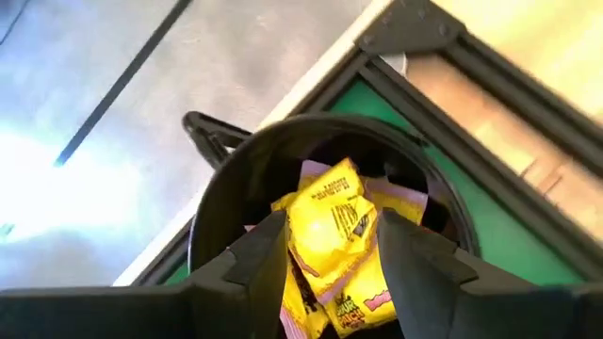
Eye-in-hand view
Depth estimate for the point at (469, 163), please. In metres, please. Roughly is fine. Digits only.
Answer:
0.22
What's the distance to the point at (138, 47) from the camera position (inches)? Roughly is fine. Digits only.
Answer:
63
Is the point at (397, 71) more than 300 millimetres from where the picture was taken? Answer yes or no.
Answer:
no
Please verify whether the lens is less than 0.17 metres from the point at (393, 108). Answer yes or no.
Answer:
no
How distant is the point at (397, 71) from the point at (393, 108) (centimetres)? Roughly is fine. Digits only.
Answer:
3
